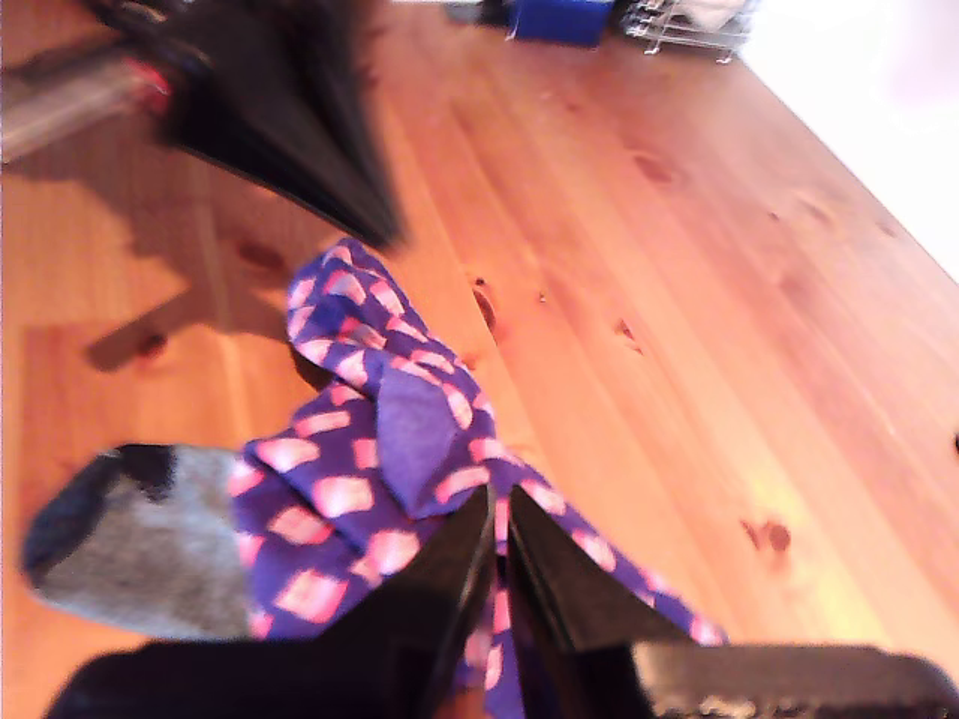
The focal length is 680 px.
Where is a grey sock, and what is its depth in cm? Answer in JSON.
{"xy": [131, 550], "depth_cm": 28.2}
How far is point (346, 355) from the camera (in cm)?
30.3
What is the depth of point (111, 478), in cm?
29.6
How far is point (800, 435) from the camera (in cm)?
41.5
